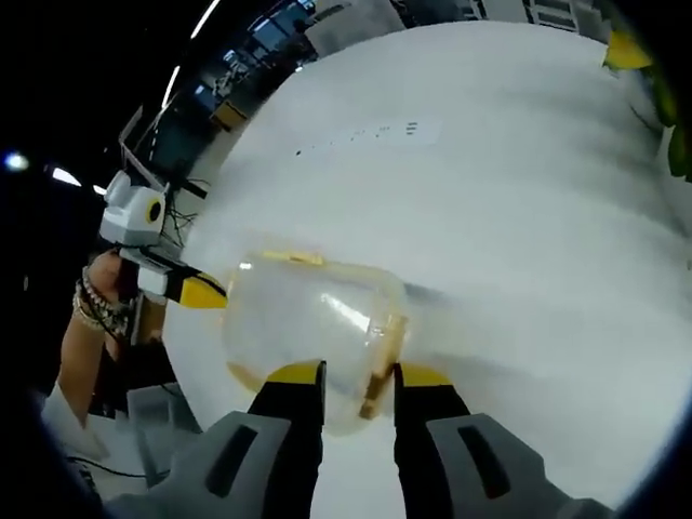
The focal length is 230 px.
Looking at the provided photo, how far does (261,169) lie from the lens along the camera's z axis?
44.1cm

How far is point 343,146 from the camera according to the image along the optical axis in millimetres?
311

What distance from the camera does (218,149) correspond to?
11.236ft

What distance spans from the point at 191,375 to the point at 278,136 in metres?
0.581

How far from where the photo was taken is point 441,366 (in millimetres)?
157

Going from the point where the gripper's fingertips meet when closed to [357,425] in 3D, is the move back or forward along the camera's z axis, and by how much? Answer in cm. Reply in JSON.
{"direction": "forward", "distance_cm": 4.4}

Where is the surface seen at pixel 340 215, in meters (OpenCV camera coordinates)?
(-0.018, -0.056, 0.264)

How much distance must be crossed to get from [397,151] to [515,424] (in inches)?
11.94

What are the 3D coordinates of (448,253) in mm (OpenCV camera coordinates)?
(79, -9, 185)

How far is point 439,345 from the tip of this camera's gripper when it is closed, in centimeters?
6.7

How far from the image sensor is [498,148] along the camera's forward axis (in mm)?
184

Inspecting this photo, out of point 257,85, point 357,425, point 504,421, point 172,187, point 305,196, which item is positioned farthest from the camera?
point 257,85

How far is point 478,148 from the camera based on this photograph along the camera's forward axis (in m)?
0.197

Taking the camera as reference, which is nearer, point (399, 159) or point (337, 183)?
point (399, 159)

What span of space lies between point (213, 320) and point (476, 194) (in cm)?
44.2

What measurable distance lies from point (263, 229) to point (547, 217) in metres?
0.372

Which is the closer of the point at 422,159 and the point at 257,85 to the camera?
the point at 422,159

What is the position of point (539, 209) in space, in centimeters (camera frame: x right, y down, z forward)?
(16.1, -4.8, 14.9)

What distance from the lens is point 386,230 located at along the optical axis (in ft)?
0.735

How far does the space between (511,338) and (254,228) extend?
0.384 m

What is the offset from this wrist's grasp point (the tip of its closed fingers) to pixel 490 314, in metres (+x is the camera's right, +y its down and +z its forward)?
(0.092, -0.016, 0.024)

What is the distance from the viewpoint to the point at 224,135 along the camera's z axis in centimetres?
369.7

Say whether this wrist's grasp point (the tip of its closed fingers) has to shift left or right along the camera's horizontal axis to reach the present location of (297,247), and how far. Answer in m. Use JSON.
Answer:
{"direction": "left", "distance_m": 0.084}

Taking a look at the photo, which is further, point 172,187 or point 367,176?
point 172,187

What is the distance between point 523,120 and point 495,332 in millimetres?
241

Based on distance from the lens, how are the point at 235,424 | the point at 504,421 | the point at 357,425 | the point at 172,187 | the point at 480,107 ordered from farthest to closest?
the point at 172,187 → the point at 480,107 → the point at 357,425 → the point at 504,421 → the point at 235,424

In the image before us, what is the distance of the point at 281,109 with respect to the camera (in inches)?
21.81
